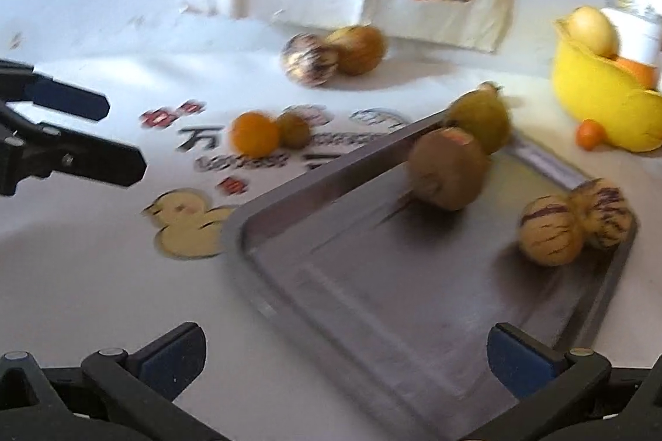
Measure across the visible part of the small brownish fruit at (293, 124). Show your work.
Real span ≈ 2.9 cm
Edges: (291, 111), (298, 149)
Span in pixels = √((298 - 291)² + (149 - 111)²) = 39 px
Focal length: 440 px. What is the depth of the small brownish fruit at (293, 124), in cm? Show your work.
Distance from the camera = focal length · real span / span in pixels = 440 · 2.9 / 39 = 32.7 cm
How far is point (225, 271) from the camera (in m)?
0.234
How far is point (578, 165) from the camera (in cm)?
39.1
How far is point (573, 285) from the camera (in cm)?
26.9
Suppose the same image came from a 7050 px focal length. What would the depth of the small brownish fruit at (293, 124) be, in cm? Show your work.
Distance from the camera = focal length · real span / span in pixels = 7050 · 2.9 / 39 = 524.2 cm
